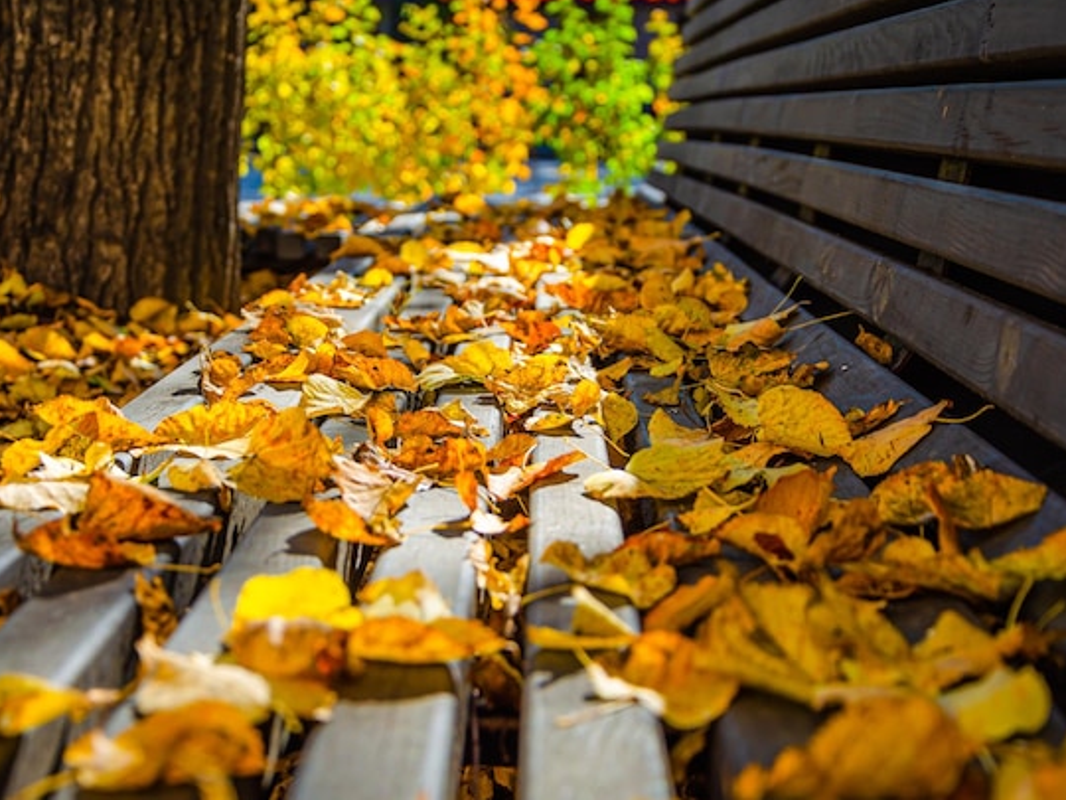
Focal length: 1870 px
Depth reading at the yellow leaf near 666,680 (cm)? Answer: 66.9 centimetres
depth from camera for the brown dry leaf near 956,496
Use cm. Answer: 77.7 centimetres
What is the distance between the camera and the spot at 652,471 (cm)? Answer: 86.4 centimetres
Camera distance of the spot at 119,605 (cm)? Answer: 70.8 centimetres
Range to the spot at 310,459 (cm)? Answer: 84.6 centimetres
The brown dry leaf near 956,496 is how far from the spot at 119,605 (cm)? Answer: 34.4 centimetres
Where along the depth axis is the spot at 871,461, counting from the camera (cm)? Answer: 88.8 centimetres
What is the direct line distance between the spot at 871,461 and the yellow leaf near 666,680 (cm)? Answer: 26.0 centimetres
